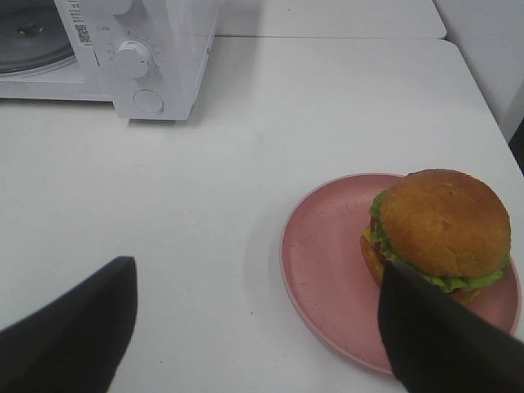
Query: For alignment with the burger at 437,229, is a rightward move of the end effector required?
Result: yes
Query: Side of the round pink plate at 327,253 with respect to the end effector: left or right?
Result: right
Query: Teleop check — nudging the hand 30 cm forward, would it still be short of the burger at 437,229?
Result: no
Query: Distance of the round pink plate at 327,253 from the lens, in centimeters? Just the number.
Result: 39.6
